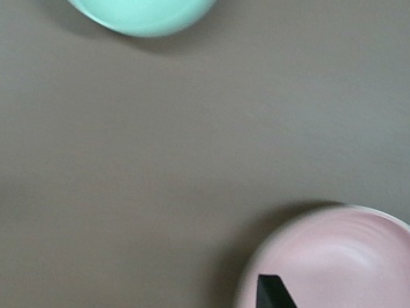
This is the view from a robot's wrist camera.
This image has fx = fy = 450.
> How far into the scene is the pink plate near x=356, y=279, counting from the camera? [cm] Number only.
43
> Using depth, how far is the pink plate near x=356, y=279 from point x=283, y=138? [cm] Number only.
15
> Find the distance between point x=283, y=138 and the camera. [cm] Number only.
43
